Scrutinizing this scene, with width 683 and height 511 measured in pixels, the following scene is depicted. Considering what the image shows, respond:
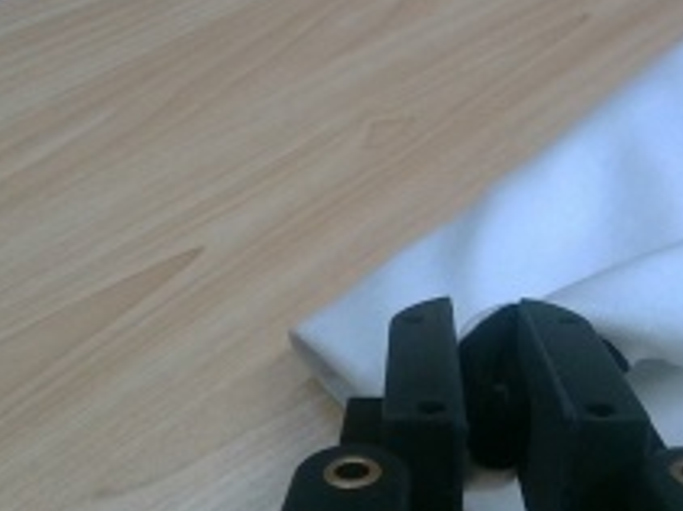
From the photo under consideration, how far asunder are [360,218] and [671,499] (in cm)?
15.5

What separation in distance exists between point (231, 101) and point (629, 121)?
13.8 centimetres

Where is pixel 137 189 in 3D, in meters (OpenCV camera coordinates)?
(-0.064, -0.021, 0.232)

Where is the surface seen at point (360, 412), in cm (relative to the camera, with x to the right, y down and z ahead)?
(0.3, 2.0, 8.6)

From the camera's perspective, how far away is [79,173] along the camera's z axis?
240 mm

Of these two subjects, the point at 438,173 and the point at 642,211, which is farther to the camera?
the point at 438,173

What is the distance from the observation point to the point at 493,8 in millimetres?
282

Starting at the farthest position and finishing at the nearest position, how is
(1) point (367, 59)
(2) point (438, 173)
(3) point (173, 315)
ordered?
(1) point (367, 59) → (2) point (438, 173) → (3) point (173, 315)

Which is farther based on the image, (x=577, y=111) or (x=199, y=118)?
(x=199, y=118)

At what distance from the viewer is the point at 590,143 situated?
0.184 metres

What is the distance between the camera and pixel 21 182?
24.0cm

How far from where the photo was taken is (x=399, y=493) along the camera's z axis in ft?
0.214

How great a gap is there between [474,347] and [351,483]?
0.045 meters

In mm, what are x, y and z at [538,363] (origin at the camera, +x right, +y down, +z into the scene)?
(25, 14, 87)

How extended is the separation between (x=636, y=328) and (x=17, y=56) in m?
0.265

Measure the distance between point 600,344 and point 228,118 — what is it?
188mm

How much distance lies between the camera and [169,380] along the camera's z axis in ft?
0.588

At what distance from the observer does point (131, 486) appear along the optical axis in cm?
16.1

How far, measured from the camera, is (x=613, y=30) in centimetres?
26.2

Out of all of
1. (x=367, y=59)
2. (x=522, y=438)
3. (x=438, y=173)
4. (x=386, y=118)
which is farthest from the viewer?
(x=367, y=59)

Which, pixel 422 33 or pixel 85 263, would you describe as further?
pixel 422 33

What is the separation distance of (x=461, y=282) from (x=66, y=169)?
14.3 cm

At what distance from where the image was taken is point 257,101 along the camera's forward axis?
256 mm
